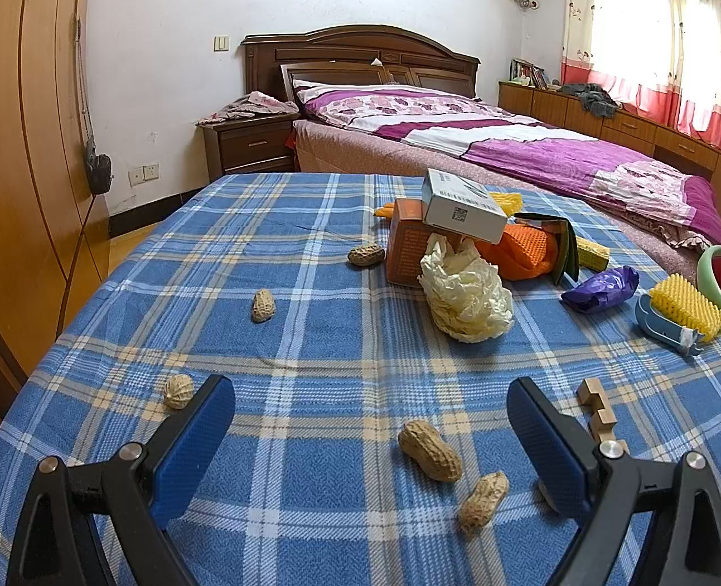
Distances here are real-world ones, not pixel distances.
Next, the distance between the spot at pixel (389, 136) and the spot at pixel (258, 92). 857 mm
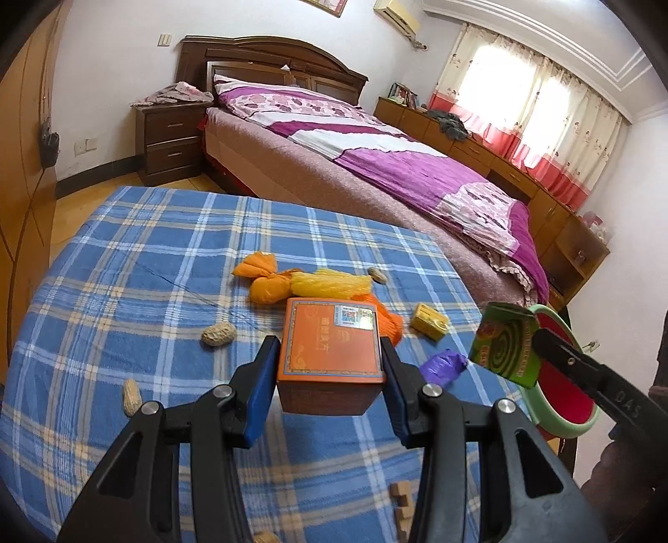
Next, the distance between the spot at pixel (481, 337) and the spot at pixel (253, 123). 1355 mm
